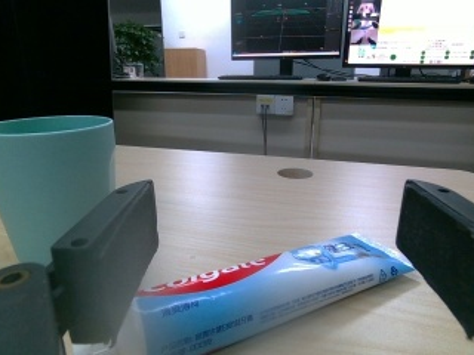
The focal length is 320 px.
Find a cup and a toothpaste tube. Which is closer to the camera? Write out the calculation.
Cup: pixel (46, 156), depth ≈ 19.4 cm
Toothpaste tube: pixel (199, 312), depth ≈ 14.9 cm
Compare the depths: 14.9 < 19.4
Closer to the camera: toothpaste tube
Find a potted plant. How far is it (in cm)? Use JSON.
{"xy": [135, 37], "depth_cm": 226.8}
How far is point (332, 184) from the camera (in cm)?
40.7
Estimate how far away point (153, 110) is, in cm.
162.1
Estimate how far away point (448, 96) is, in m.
1.014
